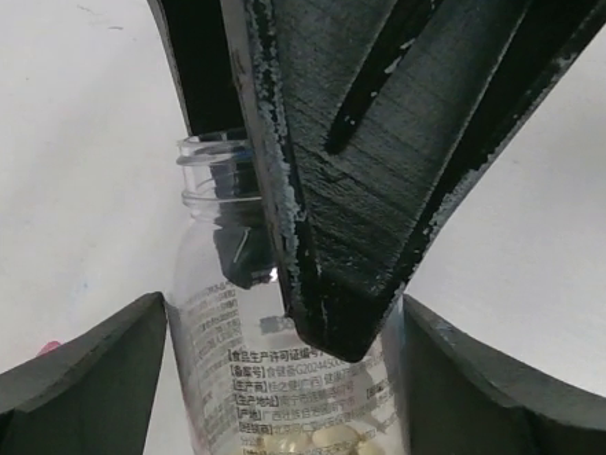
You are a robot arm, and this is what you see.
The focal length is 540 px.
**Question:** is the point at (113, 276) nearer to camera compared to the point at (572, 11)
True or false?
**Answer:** False

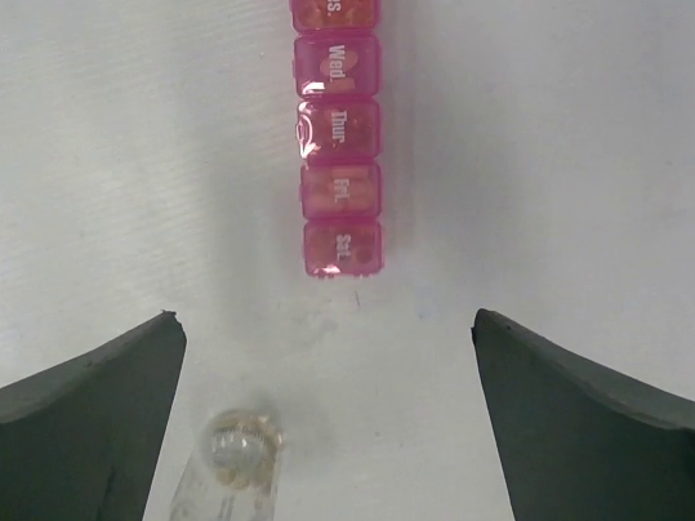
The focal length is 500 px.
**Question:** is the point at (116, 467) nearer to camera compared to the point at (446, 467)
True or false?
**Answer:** True

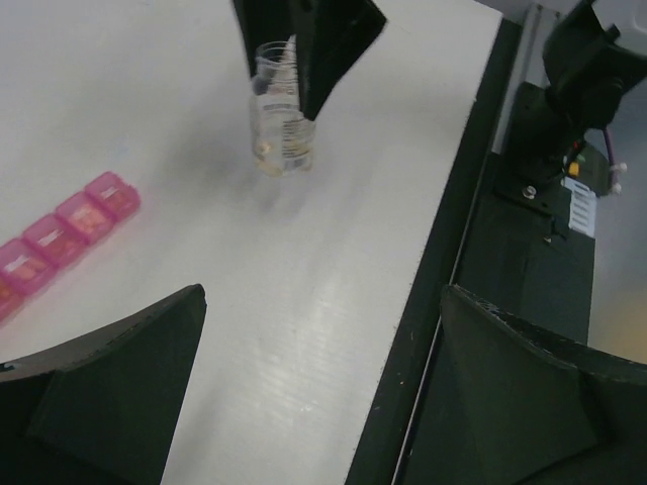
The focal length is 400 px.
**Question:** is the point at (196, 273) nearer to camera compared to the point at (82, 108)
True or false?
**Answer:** True

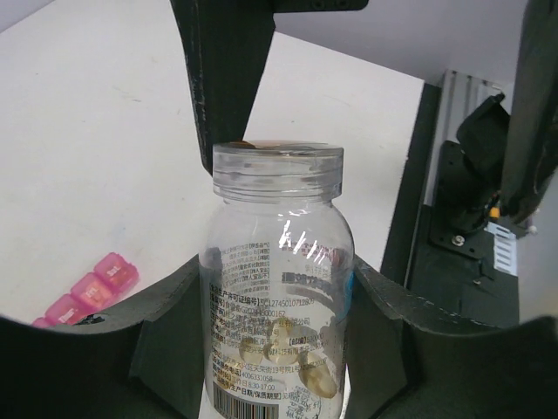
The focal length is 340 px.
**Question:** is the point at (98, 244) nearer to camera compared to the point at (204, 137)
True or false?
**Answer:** False

